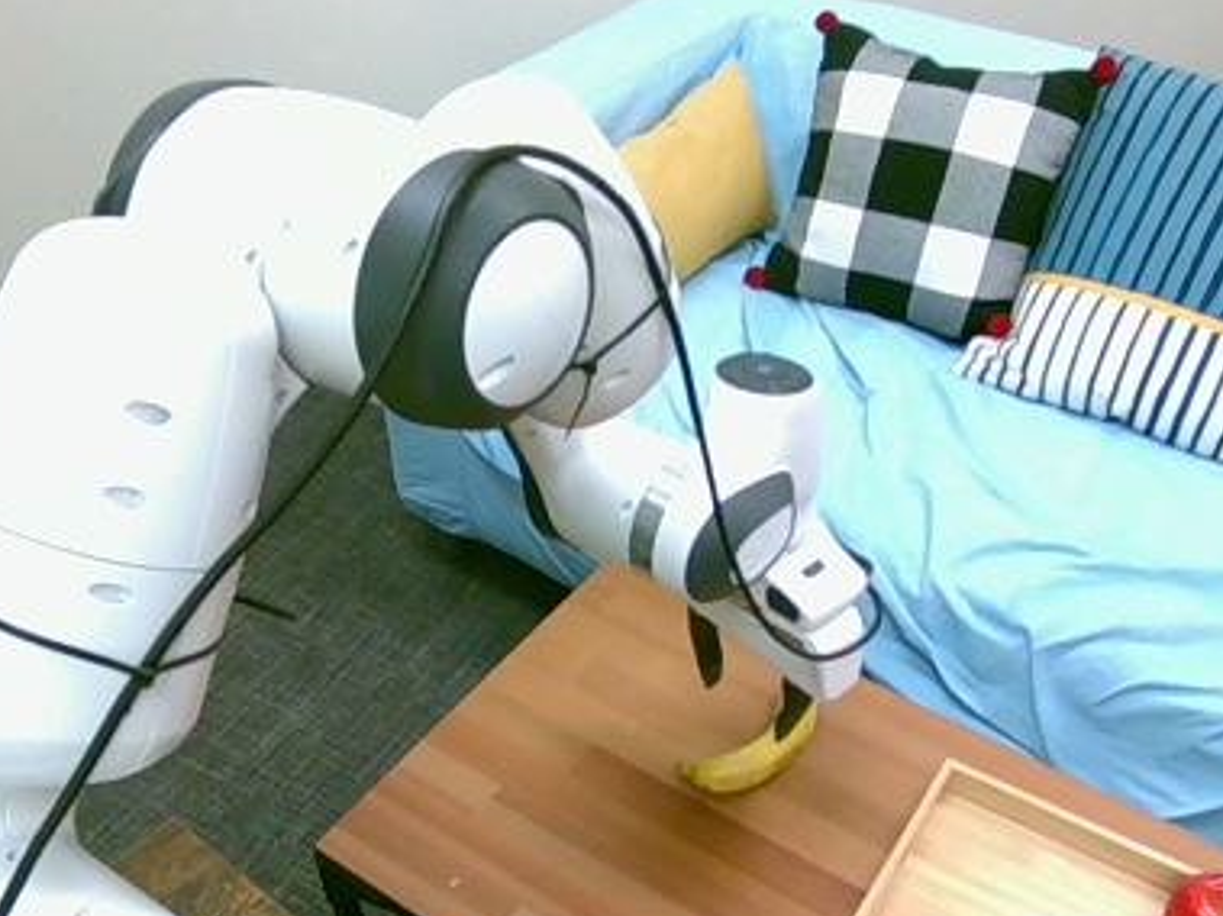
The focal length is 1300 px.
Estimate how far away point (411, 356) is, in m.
0.477
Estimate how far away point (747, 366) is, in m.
0.892
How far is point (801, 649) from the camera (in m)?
0.995
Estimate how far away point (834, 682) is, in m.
0.990
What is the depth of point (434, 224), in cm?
47.4
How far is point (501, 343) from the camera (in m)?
0.469
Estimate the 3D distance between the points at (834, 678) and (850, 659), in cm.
1.9
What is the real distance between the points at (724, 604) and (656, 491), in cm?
21.3
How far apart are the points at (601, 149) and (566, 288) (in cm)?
13.0
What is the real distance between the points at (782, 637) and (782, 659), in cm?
2.3
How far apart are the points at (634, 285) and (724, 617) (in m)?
0.487
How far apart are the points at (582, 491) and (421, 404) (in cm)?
40.5
